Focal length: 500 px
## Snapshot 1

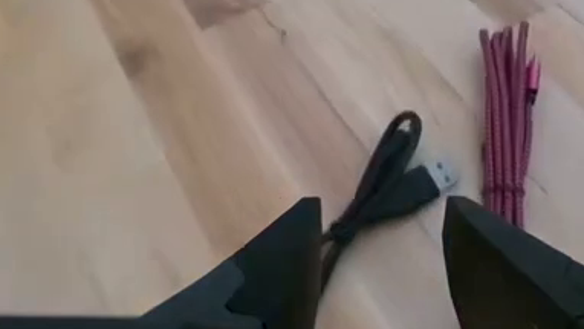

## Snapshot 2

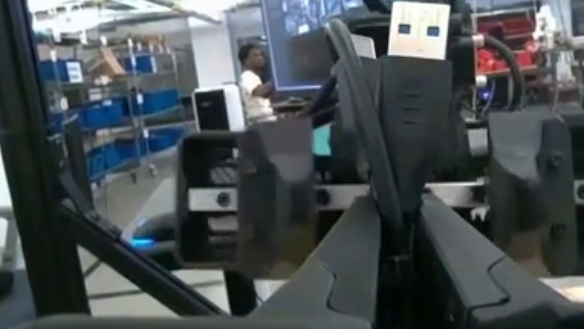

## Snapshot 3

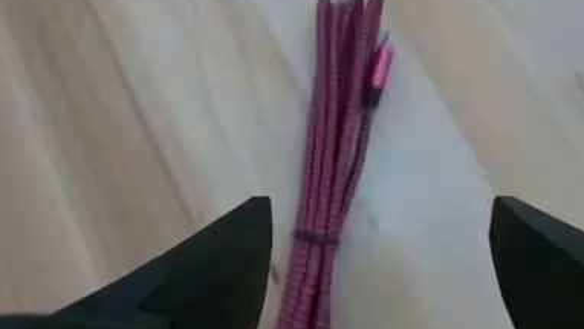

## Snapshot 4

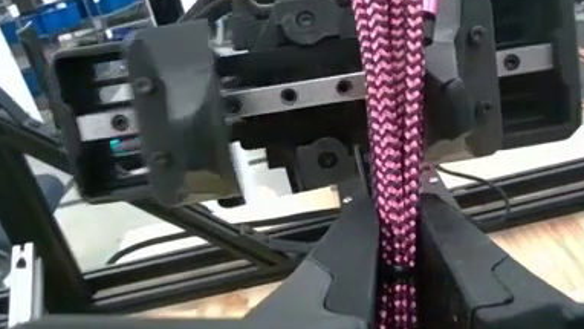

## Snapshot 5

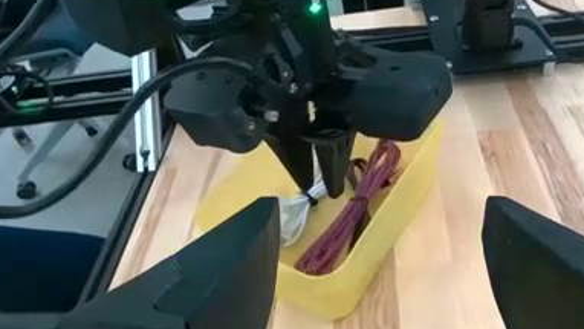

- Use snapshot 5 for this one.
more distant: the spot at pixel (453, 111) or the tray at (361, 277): The spot at pixel (453, 111)
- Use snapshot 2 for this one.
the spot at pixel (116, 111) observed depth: 481.6 centimetres
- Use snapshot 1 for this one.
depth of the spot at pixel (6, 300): 20.1 centimetres
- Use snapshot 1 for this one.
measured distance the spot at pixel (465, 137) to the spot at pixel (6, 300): 19.6 centimetres
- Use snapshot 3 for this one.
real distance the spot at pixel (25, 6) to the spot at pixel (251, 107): 9.2 centimetres
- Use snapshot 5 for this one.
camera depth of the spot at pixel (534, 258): 8.0 centimetres
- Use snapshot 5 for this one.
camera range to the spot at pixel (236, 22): 25.3 centimetres
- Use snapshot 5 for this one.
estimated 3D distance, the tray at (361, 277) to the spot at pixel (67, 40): 150.5 centimetres
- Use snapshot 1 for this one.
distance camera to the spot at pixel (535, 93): 21.6 centimetres
